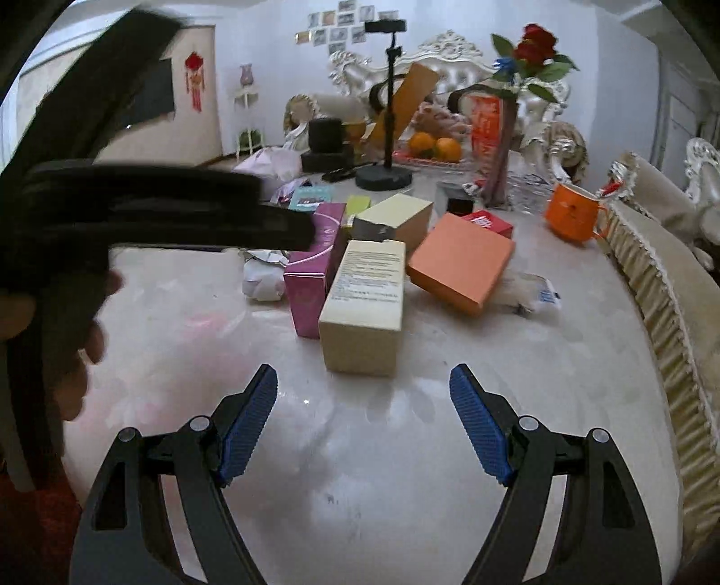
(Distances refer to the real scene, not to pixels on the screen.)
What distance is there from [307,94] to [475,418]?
1.710 meters

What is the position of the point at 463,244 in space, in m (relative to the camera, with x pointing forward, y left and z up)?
(0.212, -0.080, 0.042)

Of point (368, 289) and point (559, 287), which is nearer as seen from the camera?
point (368, 289)

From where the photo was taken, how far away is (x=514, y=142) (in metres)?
1.341

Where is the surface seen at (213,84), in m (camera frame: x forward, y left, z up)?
(2.277, 1.863, 2.614)

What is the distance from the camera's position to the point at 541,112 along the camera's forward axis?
121.6 centimetres

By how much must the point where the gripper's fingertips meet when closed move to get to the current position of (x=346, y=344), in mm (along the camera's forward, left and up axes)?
(30, 12, 9)

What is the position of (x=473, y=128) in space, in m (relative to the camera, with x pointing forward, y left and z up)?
(0.578, -0.281, 0.431)

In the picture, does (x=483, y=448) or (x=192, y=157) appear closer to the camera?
(x=483, y=448)

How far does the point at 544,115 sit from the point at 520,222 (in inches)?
63.39

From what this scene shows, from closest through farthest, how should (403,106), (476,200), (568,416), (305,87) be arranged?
(568,416), (476,200), (403,106), (305,87)

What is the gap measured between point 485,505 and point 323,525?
0.085 metres

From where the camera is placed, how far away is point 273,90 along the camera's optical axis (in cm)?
249.0

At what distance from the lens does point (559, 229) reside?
0.348 metres

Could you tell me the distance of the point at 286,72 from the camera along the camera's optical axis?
91.07 inches

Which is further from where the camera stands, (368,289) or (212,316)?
(212,316)

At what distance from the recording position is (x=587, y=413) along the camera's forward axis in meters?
0.139

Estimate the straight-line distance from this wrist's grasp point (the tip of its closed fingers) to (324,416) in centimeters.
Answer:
4.9

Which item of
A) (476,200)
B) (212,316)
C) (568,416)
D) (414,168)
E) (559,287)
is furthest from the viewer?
(414,168)

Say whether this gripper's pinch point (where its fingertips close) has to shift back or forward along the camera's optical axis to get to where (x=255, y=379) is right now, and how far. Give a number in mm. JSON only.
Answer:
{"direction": "back", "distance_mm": 32}

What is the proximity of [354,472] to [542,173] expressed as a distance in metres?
1.377

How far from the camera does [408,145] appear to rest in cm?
60.5

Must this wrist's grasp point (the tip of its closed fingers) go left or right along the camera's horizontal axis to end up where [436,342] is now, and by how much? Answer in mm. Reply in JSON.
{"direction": "right", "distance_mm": 52}

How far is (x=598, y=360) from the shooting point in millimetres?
175

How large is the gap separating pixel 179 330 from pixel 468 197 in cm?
36.7

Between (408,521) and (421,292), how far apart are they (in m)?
0.184

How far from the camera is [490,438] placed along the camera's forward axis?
0.072 metres
